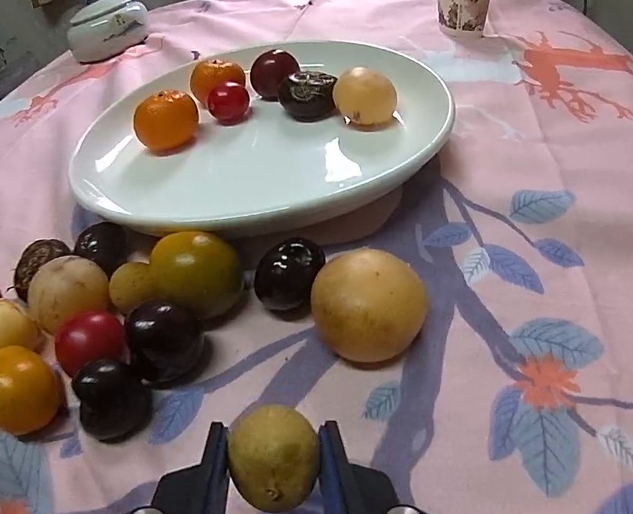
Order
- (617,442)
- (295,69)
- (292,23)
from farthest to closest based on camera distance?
(292,23), (295,69), (617,442)

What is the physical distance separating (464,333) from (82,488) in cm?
16.6

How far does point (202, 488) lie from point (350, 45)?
0.35m

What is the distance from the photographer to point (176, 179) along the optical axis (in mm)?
270

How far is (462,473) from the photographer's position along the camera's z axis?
5.17 inches

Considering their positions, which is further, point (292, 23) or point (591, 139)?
point (292, 23)

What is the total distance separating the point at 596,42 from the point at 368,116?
0.38 meters

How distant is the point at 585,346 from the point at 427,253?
0.09 m

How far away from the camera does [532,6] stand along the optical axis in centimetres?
54.1

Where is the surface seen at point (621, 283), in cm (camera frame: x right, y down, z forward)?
(15.1, 0.6, 18.0)

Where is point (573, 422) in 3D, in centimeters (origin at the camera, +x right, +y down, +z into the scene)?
(9.8, 5.7, 13.6)

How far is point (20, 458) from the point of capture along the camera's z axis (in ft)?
0.47

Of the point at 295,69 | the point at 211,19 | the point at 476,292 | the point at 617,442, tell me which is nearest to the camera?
the point at 617,442

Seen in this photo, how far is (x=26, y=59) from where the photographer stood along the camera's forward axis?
0.98 meters

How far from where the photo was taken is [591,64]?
14.08 inches

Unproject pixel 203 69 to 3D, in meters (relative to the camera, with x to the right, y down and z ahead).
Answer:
(-0.086, -0.153, 0.323)

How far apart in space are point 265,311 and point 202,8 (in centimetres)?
70.6

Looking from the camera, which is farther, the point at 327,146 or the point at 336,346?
the point at 327,146

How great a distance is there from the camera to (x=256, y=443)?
3.76 inches

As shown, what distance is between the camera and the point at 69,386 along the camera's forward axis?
6.68 inches

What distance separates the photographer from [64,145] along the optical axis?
35.8cm

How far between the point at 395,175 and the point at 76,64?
2.120 feet

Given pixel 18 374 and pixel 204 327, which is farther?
pixel 204 327
